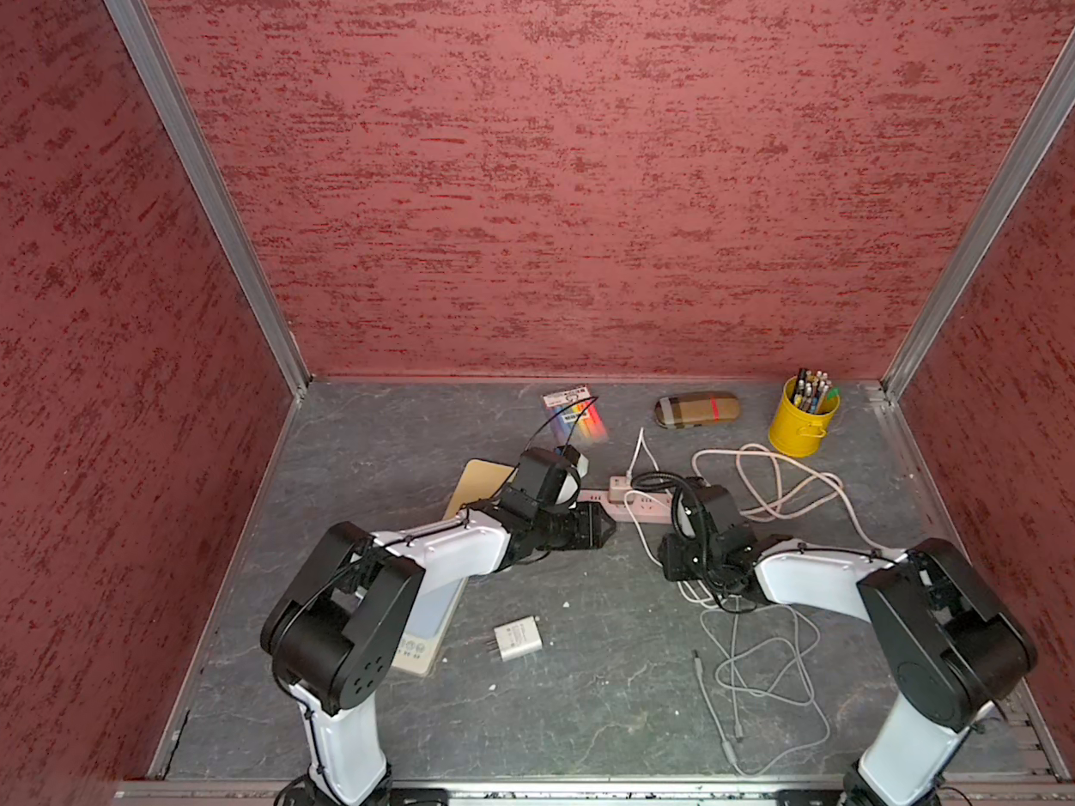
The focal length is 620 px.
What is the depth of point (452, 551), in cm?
59.8
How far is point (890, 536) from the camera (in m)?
1.022
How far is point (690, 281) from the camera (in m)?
1.076
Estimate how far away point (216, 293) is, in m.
0.986
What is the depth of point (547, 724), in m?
0.833
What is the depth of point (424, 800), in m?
0.764
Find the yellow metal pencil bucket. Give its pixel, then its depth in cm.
(795, 431), 107.0 cm
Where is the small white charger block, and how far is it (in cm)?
(519, 637), 88.2 cm
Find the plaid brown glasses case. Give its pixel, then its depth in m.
(671, 411), 1.143 m
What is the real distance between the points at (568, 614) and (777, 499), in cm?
40.8
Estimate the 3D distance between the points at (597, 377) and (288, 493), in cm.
61.6
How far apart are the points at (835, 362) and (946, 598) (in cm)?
76.9
